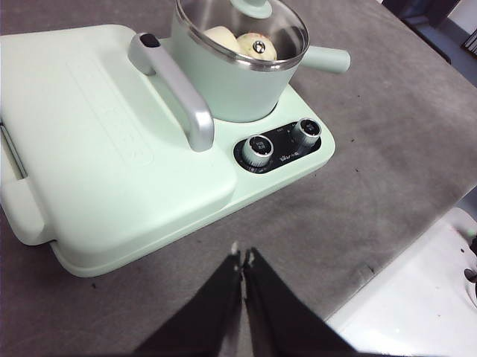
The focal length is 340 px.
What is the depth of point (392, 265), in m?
0.440
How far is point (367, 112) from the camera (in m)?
0.617
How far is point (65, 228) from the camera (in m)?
0.256
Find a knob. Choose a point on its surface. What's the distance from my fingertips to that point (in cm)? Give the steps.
Where the fingertips would meet: pixel (246, 259), depth ~ 12.3 cm
Knob: pixel (257, 150), depth ~ 37.6 cm
Ahead = object depth - fingertip depth = 37.6 - 12.3 = 25.3 cm
Right of the fingertips ~ 1.4 cm
Down from the fingertips ~ -6.1 cm
Total distance = sqrt(ahead**2 + right**2 + down**2) = sqrt(25.3**2 + 1.4**2 + (-6.1)**2) = 26.1 cm
